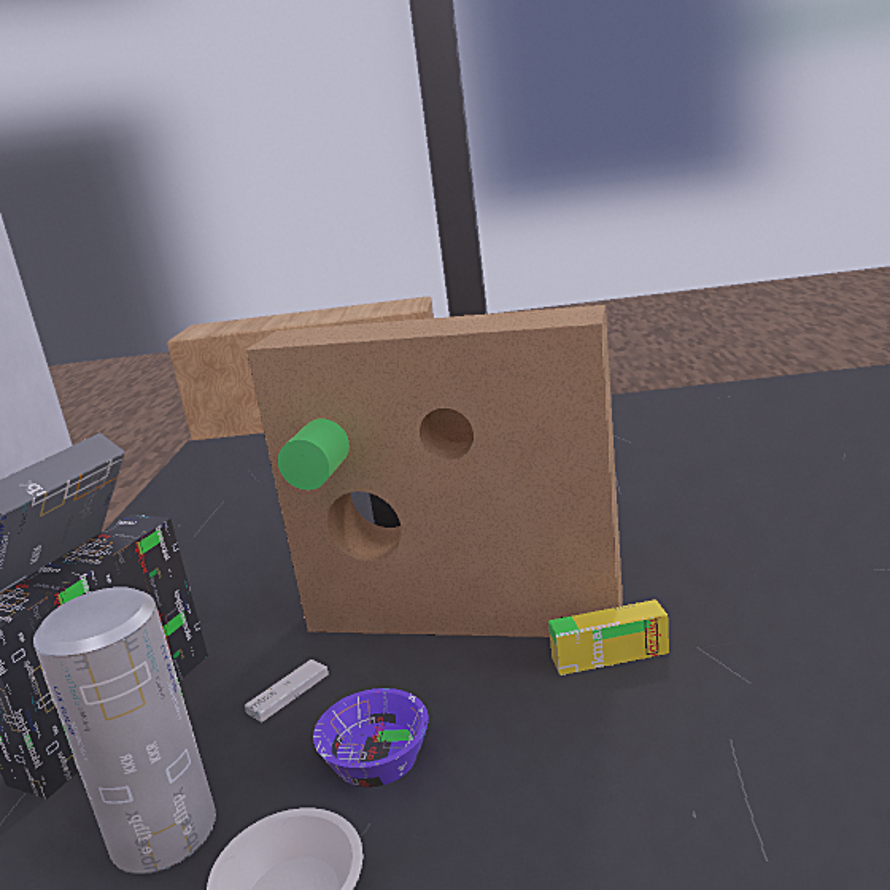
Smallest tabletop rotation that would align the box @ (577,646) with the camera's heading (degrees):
84
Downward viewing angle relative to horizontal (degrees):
21
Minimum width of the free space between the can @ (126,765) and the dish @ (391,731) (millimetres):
57
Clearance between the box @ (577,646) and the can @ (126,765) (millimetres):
210
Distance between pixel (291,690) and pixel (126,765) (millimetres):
146
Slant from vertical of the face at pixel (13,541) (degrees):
36
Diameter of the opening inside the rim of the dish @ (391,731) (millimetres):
56
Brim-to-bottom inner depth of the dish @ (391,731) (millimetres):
16
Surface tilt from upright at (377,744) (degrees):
90
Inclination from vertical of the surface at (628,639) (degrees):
0
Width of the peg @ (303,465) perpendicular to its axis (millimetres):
33
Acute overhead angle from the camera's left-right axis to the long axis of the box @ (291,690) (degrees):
49
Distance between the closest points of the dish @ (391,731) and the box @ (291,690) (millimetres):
51
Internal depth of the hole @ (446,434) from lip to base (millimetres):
30
